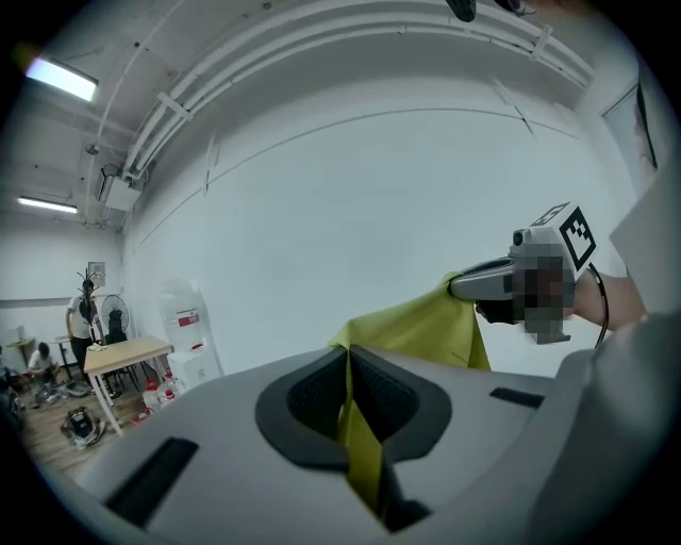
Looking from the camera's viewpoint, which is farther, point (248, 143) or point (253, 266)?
point (248, 143)

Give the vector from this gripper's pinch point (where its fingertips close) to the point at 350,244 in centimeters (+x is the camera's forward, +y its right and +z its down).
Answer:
(63.6, 3.1, -17.5)

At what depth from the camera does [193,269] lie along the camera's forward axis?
102.4 cm

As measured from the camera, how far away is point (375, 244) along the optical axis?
72.1 centimetres

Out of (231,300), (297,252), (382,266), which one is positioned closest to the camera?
(382,266)

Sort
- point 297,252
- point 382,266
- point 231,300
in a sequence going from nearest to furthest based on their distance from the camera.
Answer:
1. point 382,266
2. point 297,252
3. point 231,300

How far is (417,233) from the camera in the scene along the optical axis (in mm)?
680

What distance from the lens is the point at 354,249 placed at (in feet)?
2.430

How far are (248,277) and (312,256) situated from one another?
0.437 metres

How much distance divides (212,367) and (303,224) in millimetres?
1234

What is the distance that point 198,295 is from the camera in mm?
979

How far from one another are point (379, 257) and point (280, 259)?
1.688ft

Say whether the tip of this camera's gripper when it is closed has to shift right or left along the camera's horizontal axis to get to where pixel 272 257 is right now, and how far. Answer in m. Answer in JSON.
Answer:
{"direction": "left", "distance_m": 0.391}

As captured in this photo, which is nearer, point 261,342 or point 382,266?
point 382,266

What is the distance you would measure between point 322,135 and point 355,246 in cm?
73.1

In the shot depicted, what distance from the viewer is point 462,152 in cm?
63.0

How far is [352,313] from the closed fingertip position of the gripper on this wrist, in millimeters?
639

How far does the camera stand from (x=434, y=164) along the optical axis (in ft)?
2.181

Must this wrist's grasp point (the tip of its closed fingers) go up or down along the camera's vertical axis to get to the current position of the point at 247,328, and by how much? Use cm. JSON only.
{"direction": "down", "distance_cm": 30.7}

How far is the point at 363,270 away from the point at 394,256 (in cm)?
15.5

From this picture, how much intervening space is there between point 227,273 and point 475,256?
1.407 metres

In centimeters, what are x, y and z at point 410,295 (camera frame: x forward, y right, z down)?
(67.6, 30.1, 11.2)

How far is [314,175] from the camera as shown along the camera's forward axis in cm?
80.3

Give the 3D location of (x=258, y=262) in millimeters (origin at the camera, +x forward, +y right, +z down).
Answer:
(864, -487, -45)

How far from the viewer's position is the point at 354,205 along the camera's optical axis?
0.747 meters

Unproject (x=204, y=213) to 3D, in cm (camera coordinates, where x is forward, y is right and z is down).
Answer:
(100.9, -109.6, -45.3)
